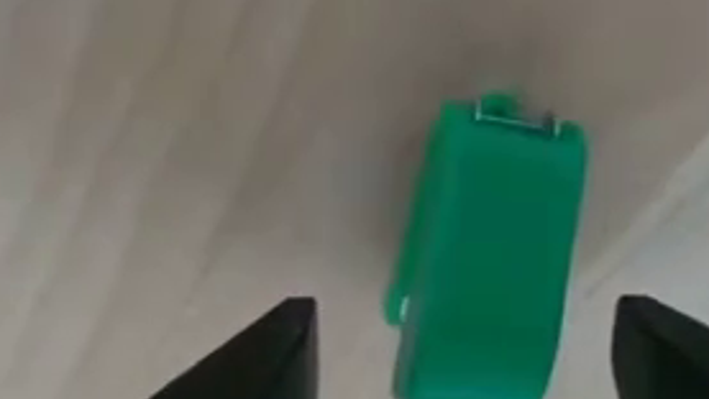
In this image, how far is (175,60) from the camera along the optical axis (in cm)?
10.6

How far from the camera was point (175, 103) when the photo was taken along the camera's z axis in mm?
109

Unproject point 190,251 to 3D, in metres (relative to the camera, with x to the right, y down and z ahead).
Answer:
(-0.023, 0.007, 0.120)

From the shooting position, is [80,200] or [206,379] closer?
[206,379]

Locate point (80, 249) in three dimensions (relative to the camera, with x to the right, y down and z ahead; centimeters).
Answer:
(-3.9, 0.7, 12.0)

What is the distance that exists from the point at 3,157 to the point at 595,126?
8.0cm

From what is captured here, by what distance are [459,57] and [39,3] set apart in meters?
0.052

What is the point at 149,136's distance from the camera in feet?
0.365

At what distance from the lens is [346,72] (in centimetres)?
10.7

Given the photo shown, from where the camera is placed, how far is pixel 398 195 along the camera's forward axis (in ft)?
0.380

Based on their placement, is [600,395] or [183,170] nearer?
[183,170]

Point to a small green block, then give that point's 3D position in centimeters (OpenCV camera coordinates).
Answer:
(487, 254), at (1.6, 0.7, 9.9)

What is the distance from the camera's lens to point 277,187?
0.115 meters

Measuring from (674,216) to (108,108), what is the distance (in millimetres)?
80

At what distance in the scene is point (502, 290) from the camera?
3.93 inches

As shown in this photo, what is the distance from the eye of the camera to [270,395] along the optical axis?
8.0cm

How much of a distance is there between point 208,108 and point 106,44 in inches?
0.59
